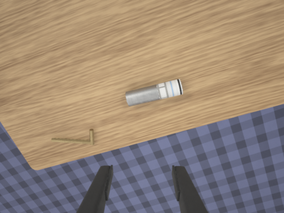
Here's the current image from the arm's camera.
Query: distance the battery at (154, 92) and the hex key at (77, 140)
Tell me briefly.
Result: The 3D distance between the battery at (154, 92) and the hex key at (77, 140) comes to 5 inches.
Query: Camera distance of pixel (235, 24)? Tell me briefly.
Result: Pixel (235, 24) appears at a camera distance of 8 inches.
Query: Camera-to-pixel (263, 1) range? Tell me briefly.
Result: Relative to the camera, pixel (263, 1) sits at a depth of 8 inches.
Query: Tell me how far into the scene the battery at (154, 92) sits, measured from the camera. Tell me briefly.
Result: The camera sees the battery at (154, 92) at a depth of 9 inches.
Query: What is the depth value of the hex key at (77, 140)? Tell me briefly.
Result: The range from the camera to the hex key at (77, 140) is 10 inches.
